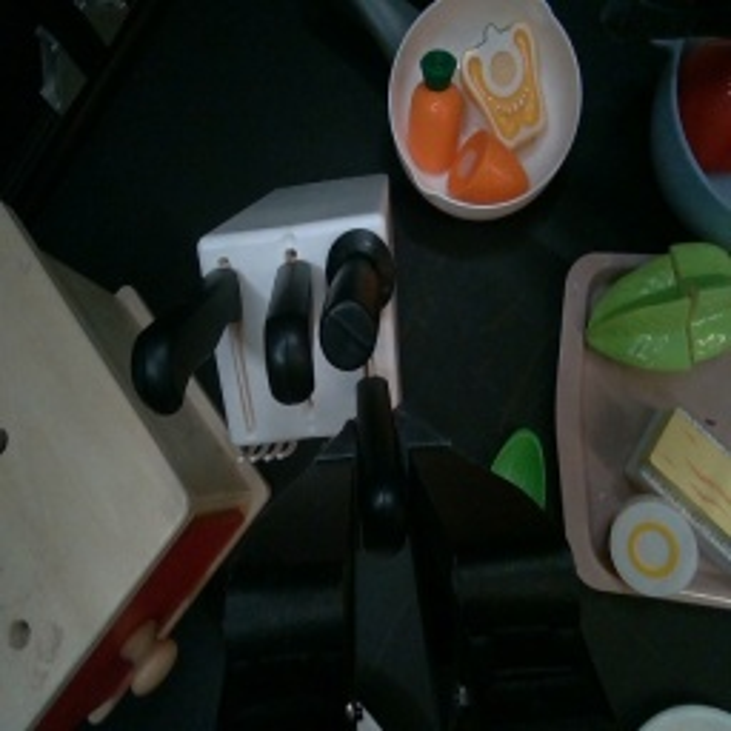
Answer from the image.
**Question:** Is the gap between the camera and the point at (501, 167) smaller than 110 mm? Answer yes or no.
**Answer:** no

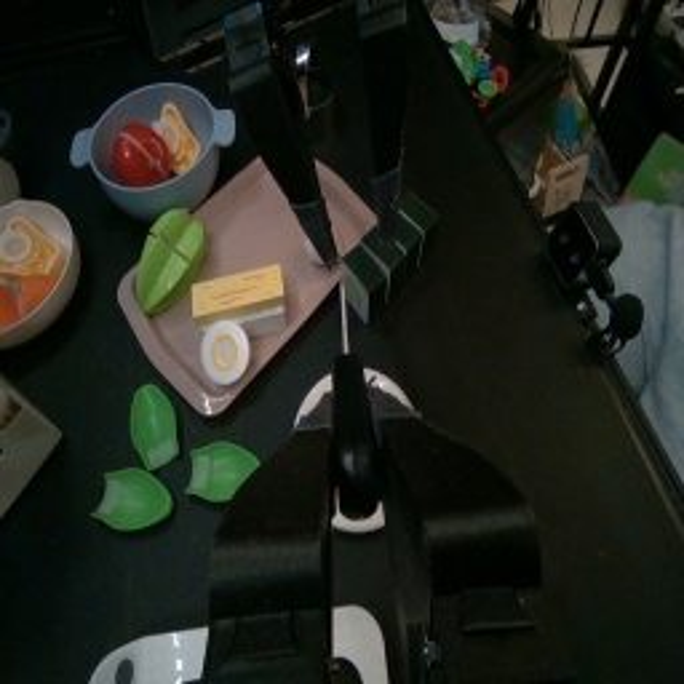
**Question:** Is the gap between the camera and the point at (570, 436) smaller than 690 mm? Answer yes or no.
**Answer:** yes

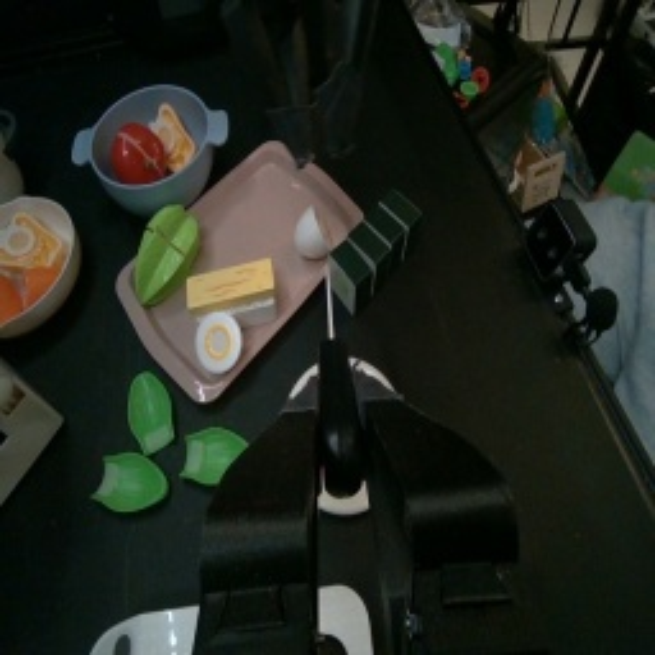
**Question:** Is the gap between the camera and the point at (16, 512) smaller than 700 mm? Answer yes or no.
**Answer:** yes

